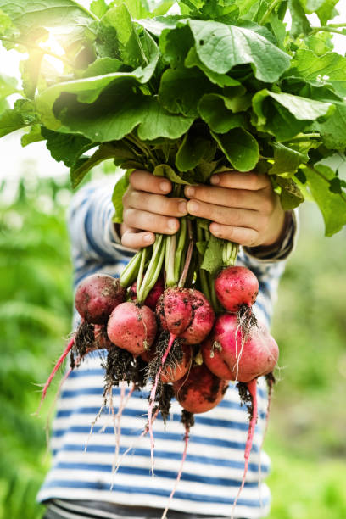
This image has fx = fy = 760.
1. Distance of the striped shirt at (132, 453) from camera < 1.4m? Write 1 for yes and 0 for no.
1
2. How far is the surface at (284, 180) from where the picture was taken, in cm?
It's roughly 71.5cm from the lens.
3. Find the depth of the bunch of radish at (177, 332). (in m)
That's 0.687m.
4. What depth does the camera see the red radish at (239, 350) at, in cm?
About 68.7cm from the camera.
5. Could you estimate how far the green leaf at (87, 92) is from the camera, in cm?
62.4cm.
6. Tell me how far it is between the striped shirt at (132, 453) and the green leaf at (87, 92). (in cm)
About 41.4cm, straight-line.
